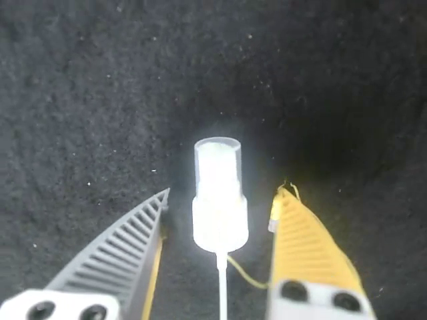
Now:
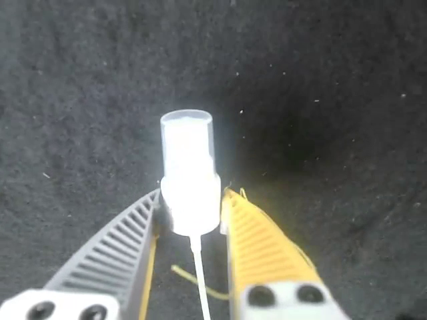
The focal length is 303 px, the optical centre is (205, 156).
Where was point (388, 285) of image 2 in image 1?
out of view
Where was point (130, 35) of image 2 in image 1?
out of view
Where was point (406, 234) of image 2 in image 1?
hidden
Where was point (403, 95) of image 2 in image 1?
hidden
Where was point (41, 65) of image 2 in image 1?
out of view
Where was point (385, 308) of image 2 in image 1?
out of view
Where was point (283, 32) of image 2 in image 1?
[105, 116]
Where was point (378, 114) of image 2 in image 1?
hidden
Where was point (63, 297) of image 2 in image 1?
on the gripper
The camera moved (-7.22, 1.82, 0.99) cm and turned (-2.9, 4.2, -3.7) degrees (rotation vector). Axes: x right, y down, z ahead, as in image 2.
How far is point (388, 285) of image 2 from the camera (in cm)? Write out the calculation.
Match in image 1: out of view, so can't triangulate
Depth by eye ≈ 16.2 cm
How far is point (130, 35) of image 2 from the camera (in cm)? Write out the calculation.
Match in image 1: out of view, so can't triangulate
Depth by eye ≈ 10.1 cm
